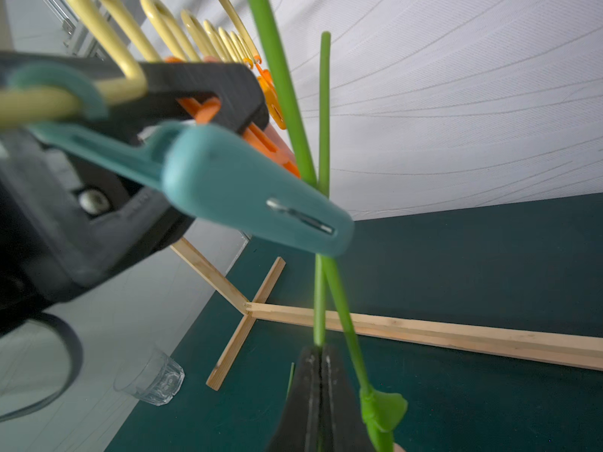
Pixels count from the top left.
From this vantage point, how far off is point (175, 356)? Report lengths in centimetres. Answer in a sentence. The estimated depth of point (175, 356) from the camera is 60.2 cm.
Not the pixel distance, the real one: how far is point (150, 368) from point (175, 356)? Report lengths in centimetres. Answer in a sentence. The direct distance between point (150, 368) and point (175, 356) works out to 12.6 cm.
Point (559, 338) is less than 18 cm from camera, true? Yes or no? no
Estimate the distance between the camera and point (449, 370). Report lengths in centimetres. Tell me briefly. The camera's distance to point (449, 370) comes out to 30.5 cm.
